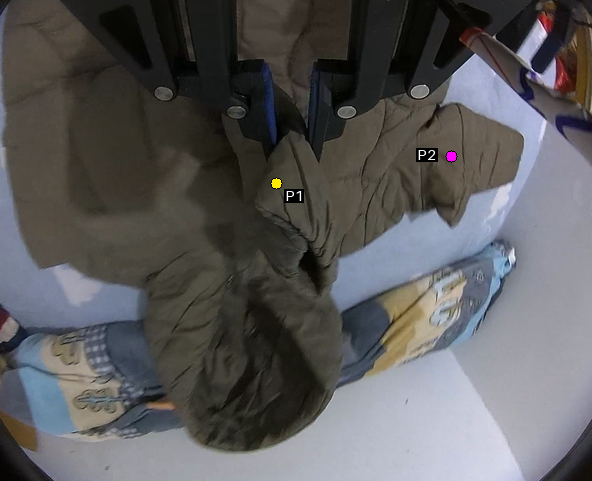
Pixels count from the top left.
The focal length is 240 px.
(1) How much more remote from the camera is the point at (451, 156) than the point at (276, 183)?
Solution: 0.142 m.
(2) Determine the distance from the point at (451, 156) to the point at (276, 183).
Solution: 0.265 m.
